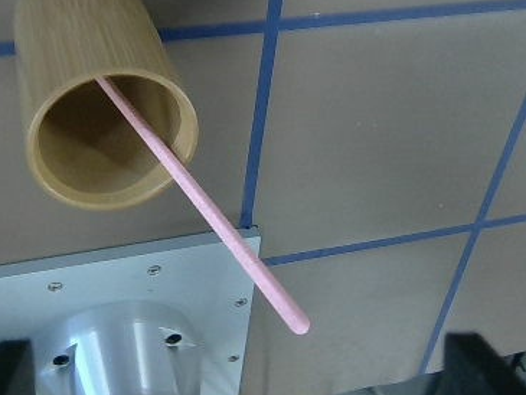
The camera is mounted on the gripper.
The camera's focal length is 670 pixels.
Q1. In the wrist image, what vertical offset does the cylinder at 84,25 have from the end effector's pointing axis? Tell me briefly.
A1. Should be 8.3cm up.

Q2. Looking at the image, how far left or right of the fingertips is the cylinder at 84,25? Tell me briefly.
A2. About 6.2cm left.

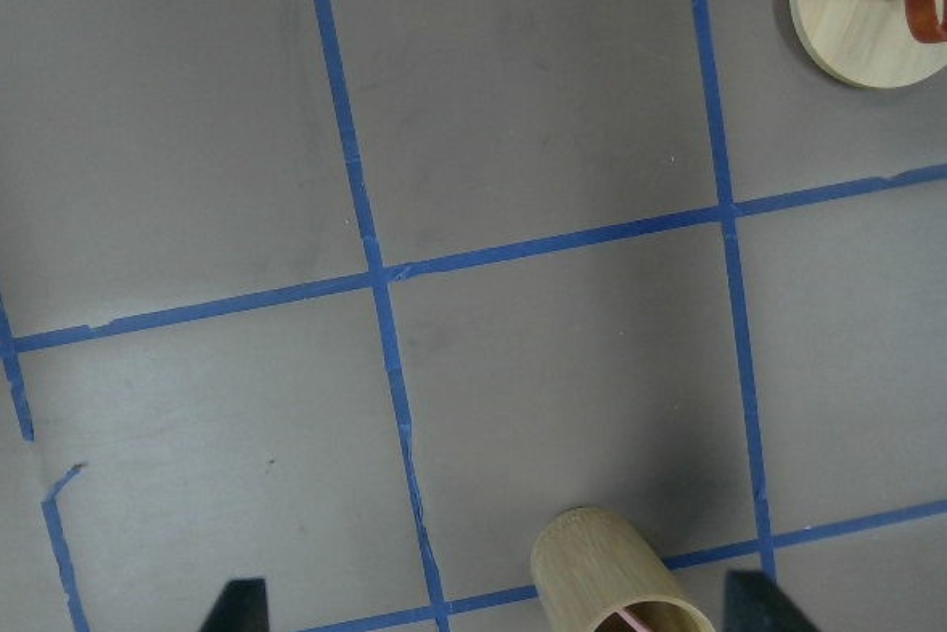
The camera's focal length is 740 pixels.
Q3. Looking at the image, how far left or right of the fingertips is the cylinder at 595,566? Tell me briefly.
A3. About 8.3cm right.

